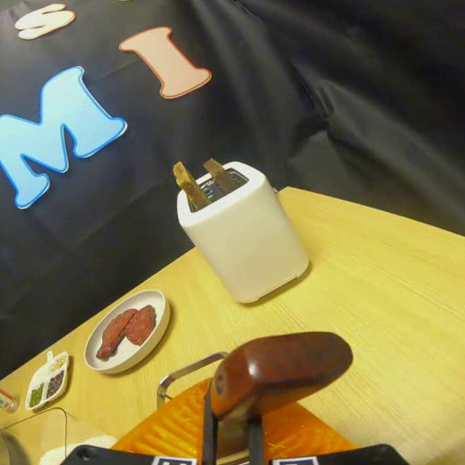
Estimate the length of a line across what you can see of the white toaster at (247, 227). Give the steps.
Actual span ≈ 11.1 cm
Endpoints: (201, 253), (282, 208)
Span in pixels = √((282 - 201)² + (253 - 208)²) = 93 px
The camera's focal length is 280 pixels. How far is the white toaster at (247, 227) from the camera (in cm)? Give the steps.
Depth = focal length · actual span / span in pixels = 280 · 11.1 / 93 = 33.4 cm
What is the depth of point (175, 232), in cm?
76.6
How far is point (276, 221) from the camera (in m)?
0.323
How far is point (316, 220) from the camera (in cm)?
47.8
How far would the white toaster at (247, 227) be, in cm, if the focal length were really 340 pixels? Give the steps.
Depth = focal length · actual span / span in pixels = 340 · 11.1 / 93 = 40.6 cm
